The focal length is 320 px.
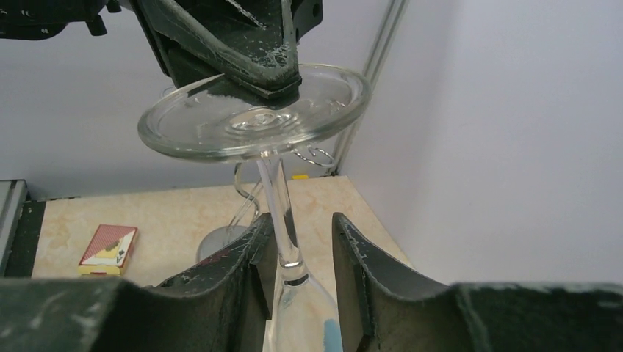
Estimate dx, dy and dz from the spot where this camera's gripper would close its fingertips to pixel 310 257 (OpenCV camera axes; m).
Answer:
(0.001, 0.147, 0.524)

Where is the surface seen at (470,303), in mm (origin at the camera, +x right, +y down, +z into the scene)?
(16, 13, 32)

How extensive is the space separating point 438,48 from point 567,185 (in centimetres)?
34.0

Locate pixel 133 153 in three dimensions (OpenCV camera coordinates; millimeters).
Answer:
(-388, -53, 686)

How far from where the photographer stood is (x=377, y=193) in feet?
2.710

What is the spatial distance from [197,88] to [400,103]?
672 millimetres

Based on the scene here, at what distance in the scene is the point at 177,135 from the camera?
0.311 feet

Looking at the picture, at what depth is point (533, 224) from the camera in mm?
506

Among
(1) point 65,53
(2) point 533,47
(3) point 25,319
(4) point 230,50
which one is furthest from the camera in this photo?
(1) point 65,53

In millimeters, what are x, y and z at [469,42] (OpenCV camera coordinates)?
(286, -246, 572)

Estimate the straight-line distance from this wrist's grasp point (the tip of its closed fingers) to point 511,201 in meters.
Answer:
0.513

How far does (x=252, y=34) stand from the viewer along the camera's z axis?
0.123m

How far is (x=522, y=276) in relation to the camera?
1.720 feet

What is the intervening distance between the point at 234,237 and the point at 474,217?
1.520 feet

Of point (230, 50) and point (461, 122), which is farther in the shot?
point (461, 122)

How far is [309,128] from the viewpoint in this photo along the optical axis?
0.296ft

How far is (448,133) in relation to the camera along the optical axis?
2.063ft

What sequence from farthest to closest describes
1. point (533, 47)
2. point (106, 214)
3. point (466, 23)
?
point (106, 214)
point (466, 23)
point (533, 47)

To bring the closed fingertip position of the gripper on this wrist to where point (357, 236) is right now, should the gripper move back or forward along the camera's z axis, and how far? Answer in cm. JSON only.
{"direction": "back", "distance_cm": 3.5}

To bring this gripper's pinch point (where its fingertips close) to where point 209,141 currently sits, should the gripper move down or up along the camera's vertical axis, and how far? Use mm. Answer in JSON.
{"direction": "up", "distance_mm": 31}

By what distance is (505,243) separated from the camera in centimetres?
54.6

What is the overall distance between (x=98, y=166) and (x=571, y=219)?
866 millimetres

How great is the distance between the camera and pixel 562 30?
449mm

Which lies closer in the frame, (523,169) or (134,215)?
(523,169)

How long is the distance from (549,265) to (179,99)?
586 mm

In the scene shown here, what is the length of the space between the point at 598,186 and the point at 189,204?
714 mm

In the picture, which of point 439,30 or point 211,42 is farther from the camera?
point 439,30
